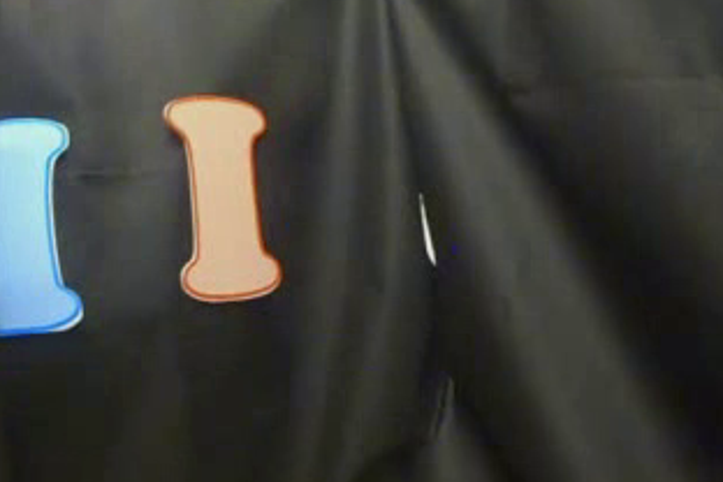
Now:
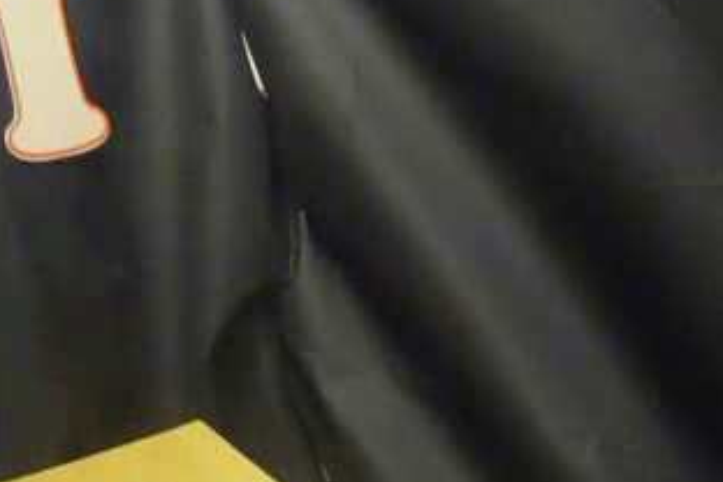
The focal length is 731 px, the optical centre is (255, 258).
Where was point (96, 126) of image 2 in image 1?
[268, 274]
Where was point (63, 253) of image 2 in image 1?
[217, 389]
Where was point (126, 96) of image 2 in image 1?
[301, 247]
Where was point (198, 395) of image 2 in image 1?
out of view
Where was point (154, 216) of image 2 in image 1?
[309, 365]
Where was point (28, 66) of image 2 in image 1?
[213, 209]
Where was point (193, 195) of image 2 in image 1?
[351, 347]
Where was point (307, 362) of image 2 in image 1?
out of view
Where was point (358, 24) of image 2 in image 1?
[533, 203]
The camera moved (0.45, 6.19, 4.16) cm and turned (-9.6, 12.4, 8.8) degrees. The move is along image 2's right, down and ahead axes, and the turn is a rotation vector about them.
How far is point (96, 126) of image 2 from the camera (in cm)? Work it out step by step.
Same point in image 1: (268, 274)
Lens distortion: too large to triangulate
Depth by eye ≈ 91.8 cm
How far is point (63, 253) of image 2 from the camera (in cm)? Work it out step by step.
Same point in image 1: (217, 389)
Lens distortion: too large to triangulate
Depth by eye ≈ 90.3 cm
